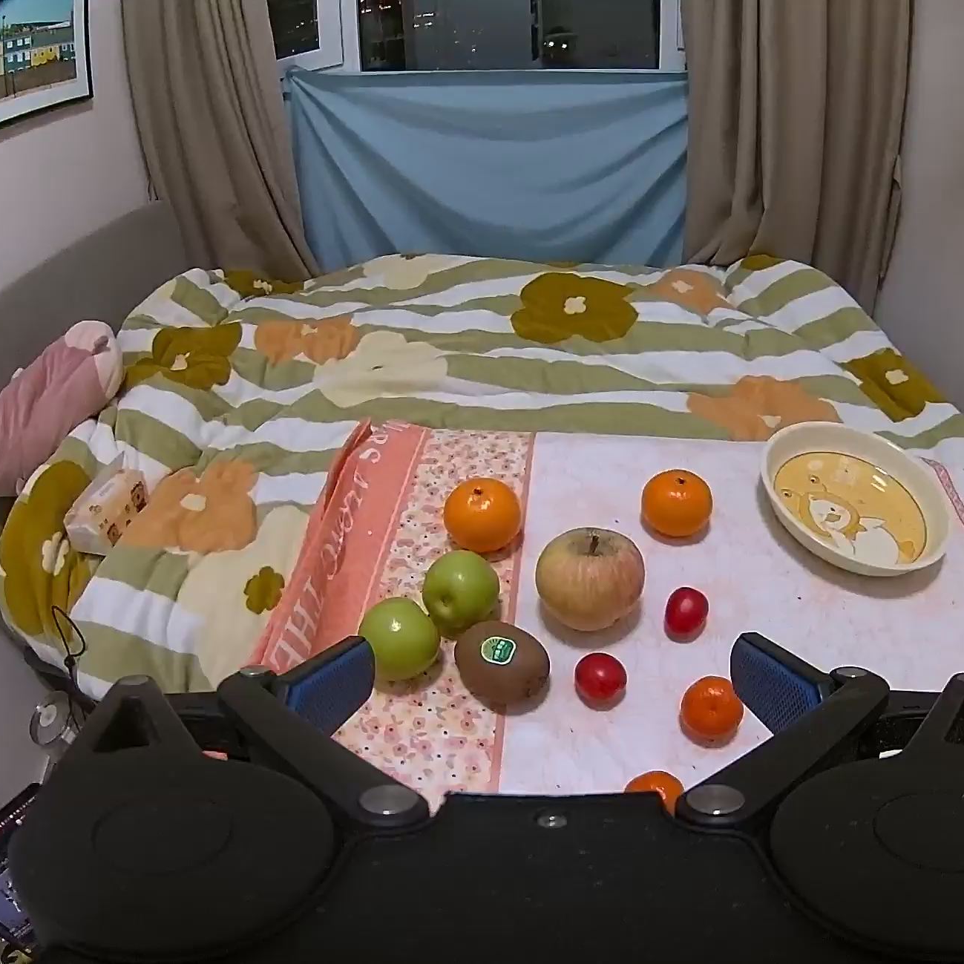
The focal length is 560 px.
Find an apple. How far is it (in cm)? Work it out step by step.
Location: (591, 570)
Edge pixels: (535, 579), (643, 579)
Span in the image = 643 − 535 = 108 px
Actual span ≈ 7.2 cm
Distance from the camera = focal length × actual span / span in the image = 560 × 7.2 / 108 = 37.3 cm
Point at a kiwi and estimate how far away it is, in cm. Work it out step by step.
Location: (501, 664)
Edge pixels: (487, 621), (517, 702)
Span in the image = √((517 − 487)² + (702 − 621)²) = 86 px
Actual span ≈ 5.5 cm
Distance from the camera = focal length × actual span / span in the image = 560 × 5.5 / 86 = 35.8 cm
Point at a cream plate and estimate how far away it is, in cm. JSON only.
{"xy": [856, 499], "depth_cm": 47.7}
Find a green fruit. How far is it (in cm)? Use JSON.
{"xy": [459, 594], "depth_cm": 36.3}
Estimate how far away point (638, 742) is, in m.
0.327
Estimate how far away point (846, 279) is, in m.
1.412
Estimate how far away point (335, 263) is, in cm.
152.6
